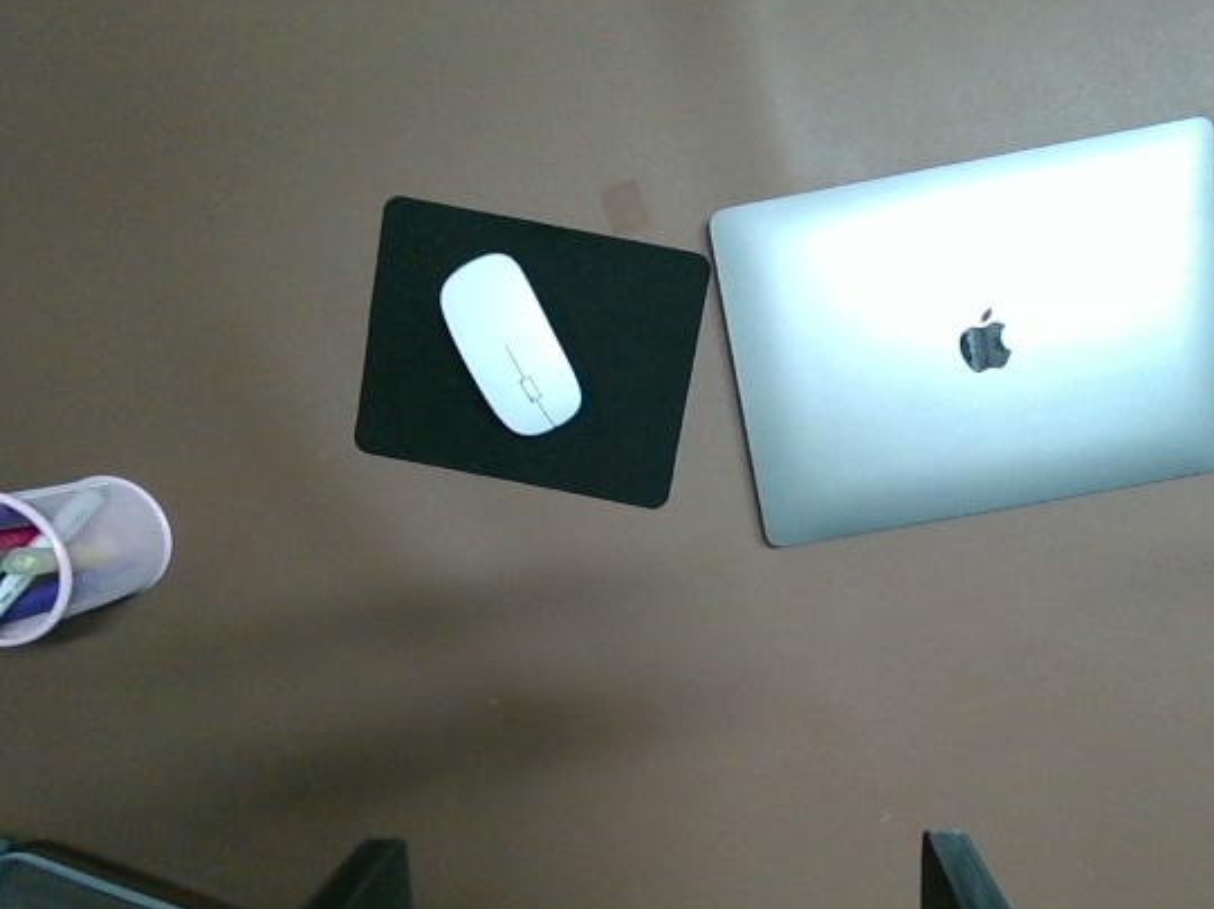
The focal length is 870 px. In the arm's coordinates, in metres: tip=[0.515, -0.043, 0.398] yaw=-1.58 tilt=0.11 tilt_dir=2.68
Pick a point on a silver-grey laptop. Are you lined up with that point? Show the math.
Silver-grey laptop: at (999, 331)
Spot straight below the gripper: (738, 507)
Gap right in the picture ~ 0.161 m
Gap up in the picture ~ 0.107 m
Picture right, in the arm's axes = (cos(yaw), sin(yaw)) = (cos(-1.58), sin(-1.58)) = (-0.009, -1.000)
Picture up, in the arm's axes = (-sin(yaw), cos(yaw)) = (1.000, -0.009)
Move = gap right * picture right + gap up * picture up = 0.161 * (-0.009, -1.000) + 0.107 * (1.000, -0.009) = (0.106, -0.162) m
Target = tip + move = (0.515, -0.043) + (0.106, -0.162) = (0.621, -0.205) m
Distance to move = sqrt(0.106**2 + (-0.162)**2) = 0.194 m
Lined up (within 0.02 m)? 0.194 >= 0.02, so no
